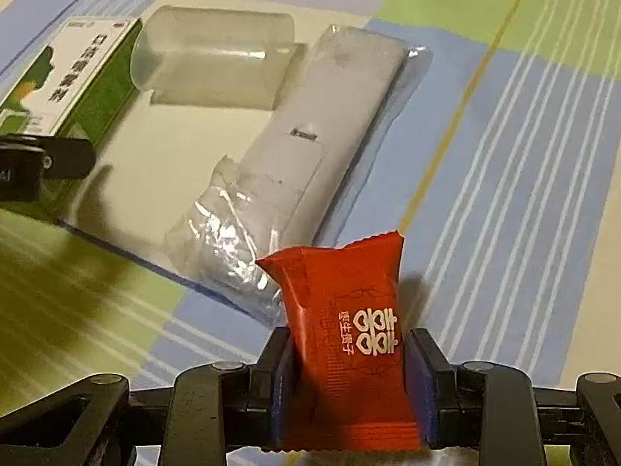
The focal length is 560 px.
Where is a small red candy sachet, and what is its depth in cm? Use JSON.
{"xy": [350, 401], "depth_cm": 13.3}
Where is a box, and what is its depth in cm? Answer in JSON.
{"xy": [76, 87], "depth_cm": 24.7}
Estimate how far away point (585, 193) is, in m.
0.221
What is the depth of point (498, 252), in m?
0.211
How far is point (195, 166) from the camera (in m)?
0.251
